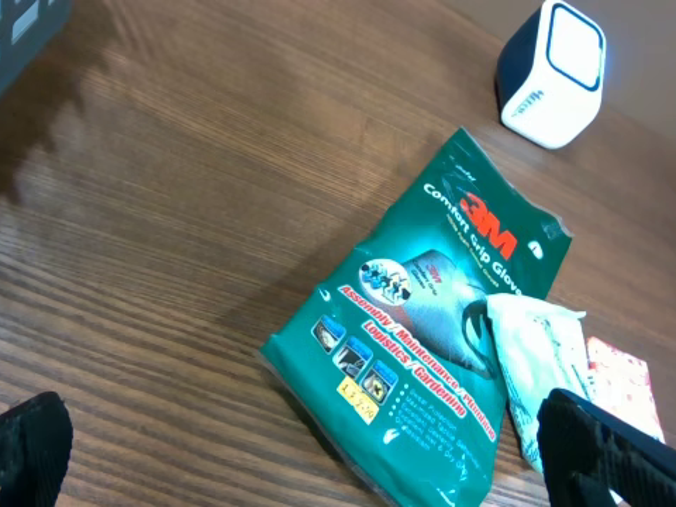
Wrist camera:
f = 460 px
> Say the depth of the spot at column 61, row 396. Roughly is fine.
19 cm
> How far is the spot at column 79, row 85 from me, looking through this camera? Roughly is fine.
26 cm
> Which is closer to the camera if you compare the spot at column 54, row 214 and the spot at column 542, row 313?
the spot at column 54, row 214
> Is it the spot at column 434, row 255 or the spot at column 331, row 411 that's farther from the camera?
the spot at column 434, row 255
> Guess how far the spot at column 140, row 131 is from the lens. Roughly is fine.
27 cm
